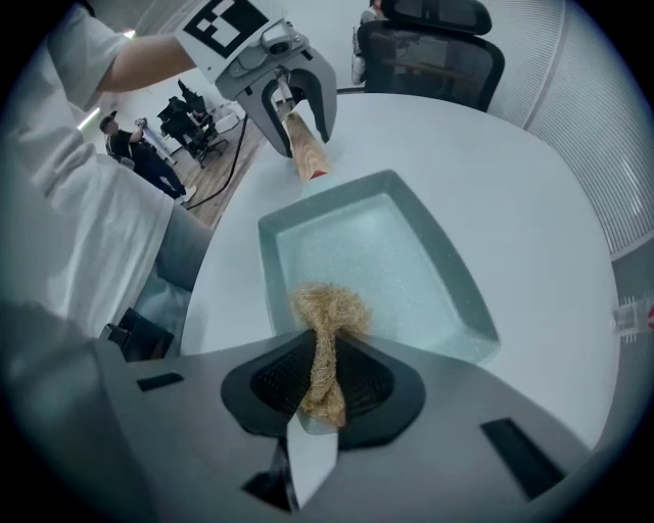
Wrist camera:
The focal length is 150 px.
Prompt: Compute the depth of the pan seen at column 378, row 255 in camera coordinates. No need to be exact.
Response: I'd estimate 14 centimetres.

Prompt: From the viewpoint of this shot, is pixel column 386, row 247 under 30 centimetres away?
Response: Yep.

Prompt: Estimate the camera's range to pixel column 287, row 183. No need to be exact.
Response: The depth is 21 centimetres.

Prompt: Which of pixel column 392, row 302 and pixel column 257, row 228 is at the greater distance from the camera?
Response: That's pixel column 257, row 228.

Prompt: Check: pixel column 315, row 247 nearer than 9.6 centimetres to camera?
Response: Nope.

